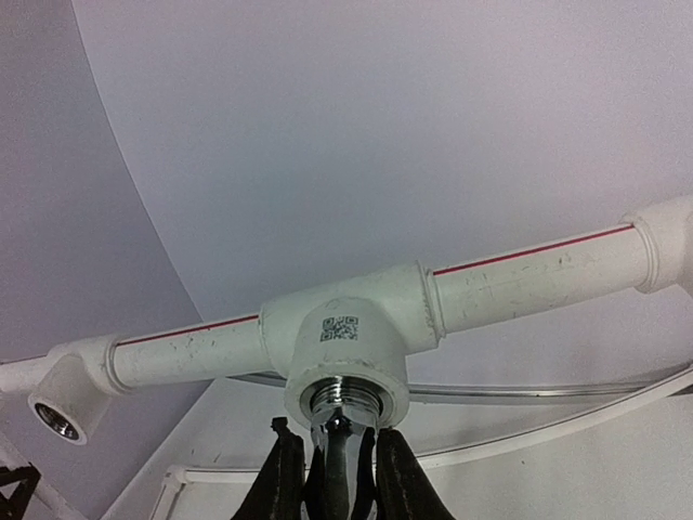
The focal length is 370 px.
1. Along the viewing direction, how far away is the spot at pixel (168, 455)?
58.6 centimetres
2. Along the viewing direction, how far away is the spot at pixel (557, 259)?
11.1 centimetres
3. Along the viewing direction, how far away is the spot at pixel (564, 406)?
45.3 centimetres
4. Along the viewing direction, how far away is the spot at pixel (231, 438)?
59.8 centimetres
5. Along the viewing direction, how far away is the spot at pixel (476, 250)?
45.5 centimetres
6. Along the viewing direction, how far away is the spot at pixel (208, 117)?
51.1 centimetres
